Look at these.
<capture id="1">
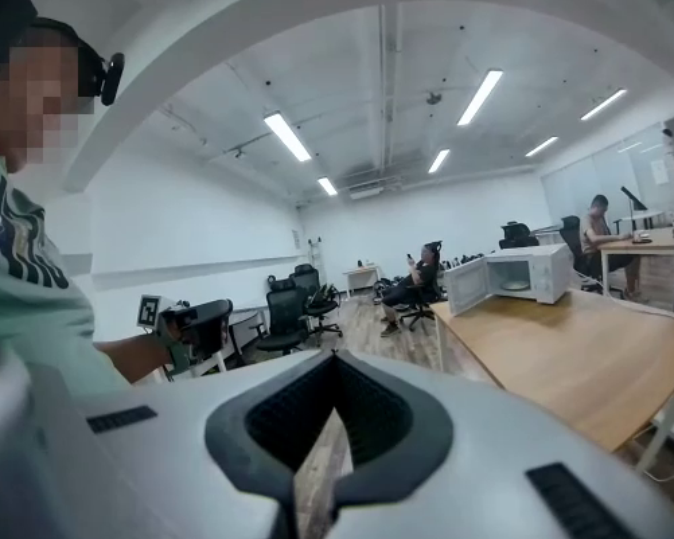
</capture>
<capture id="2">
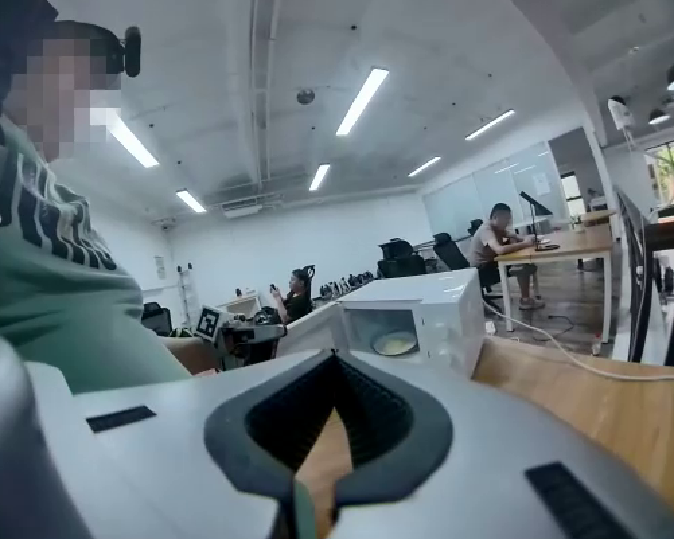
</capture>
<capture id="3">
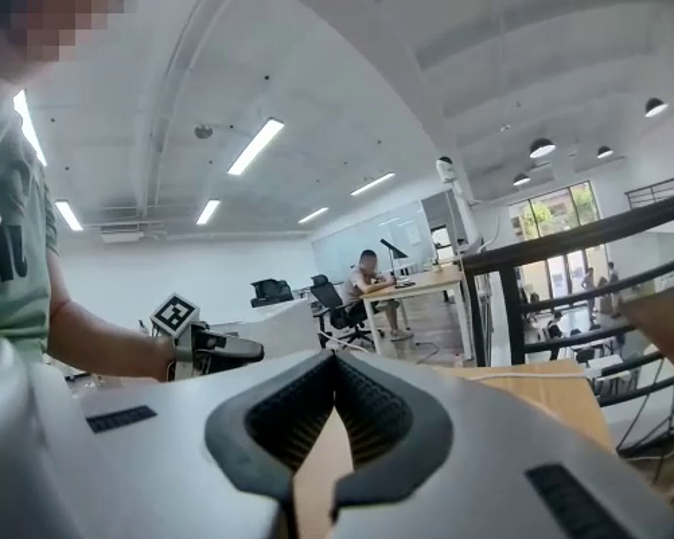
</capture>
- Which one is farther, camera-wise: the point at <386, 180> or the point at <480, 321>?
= point at <386, 180>
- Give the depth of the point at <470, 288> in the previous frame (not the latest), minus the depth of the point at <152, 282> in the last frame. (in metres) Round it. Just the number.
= -3.3
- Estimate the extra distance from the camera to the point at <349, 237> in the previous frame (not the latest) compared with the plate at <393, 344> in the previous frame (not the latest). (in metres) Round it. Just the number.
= 5.1
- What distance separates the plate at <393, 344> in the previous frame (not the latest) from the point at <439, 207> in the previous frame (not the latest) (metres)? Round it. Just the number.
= 6.1
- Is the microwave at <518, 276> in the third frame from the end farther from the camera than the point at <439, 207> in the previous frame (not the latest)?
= No.
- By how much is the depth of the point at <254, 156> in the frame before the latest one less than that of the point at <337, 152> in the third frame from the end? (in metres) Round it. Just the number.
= 0.6
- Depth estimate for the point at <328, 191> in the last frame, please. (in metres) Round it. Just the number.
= 6.3
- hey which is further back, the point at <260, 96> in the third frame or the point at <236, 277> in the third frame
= point at <236, 277> in the third frame
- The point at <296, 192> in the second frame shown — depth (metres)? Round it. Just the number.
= 5.3
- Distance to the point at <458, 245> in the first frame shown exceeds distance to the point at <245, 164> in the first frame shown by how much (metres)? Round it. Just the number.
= 2.2
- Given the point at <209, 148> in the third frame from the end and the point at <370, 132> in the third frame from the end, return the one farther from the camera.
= point at <370, 132> in the third frame from the end
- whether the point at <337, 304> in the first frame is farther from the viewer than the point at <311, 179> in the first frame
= No.
